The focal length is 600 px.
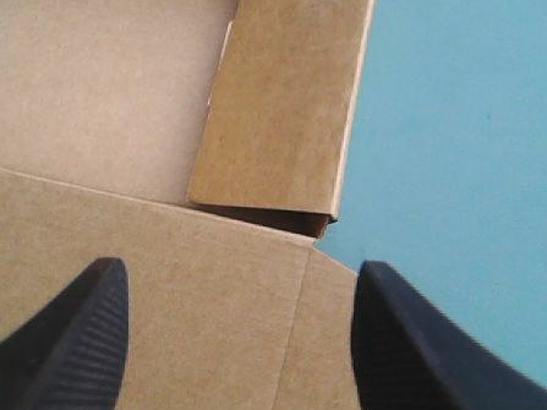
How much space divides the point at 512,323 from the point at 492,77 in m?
0.153

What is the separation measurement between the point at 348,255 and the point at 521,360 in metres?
0.112

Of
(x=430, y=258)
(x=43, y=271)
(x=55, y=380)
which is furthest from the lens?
(x=430, y=258)

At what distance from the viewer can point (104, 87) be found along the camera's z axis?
15.07 inches

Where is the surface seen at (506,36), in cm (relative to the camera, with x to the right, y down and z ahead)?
(15.3, -11.2, 40.3)

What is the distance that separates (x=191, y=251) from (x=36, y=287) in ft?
0.232

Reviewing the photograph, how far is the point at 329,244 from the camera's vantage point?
1.233 feet

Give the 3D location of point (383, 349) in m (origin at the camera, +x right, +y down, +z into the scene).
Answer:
(0.018, 0.024, 0.105)

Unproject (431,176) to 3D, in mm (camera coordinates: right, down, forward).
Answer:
(98, -18, 385)

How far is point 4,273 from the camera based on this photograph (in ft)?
0.883

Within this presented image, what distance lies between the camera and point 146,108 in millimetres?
382

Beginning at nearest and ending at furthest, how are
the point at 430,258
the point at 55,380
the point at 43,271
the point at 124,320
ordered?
the point at 55,380
the point at 124,320
the point at 43,271
the point at 430,258

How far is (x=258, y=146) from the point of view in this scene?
318 mm

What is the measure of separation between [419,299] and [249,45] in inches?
10.50

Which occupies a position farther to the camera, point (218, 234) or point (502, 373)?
point (218, 234)

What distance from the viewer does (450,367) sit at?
0.086 m

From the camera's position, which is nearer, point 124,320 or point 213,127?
point 124,320

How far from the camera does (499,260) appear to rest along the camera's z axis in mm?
379

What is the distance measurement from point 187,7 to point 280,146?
15.0 cm

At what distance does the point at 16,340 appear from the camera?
8.7 centimetres

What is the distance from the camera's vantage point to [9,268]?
270 mm

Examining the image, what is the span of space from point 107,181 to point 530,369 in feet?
0.890

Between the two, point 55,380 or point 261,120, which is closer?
point 55,380
